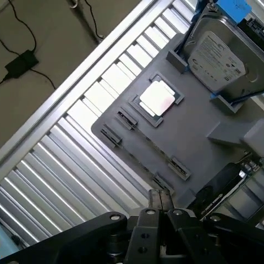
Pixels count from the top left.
(1) camera to the ram at column 152, row 146 longer than camera to the surface at column 5, row 63? Yes or no?
Solution: No.
(2) Order the surface at column 3, row 17 and the pale square processor chip at column 157, row 99 by distance to the camera: which is closest?
Solution: The pale square processor chip at column 157, row 99.
(3) how far is it the grey moulded parts tray at column 197, row 129 to the ram at column 152, row 146
Solution: About 7.4 centimetres.
(4) Find the distance between the grey moulded parts tray at column 197, row 129 and the camera.
Solution: About 33.1 centimetres.
(5) Tell me if the surface at column 153, row 20 is nearer to the camera than 10 centimetres. Yes or no?
Solution: No.
(6) Is the surface at column 46, row 101 less than 19 centimetres out from the lens? Yes or no?
Solution: No.
(7) What is the depth value of the surface at column 145, row 14?
Solution: About 34.6 centimetres.
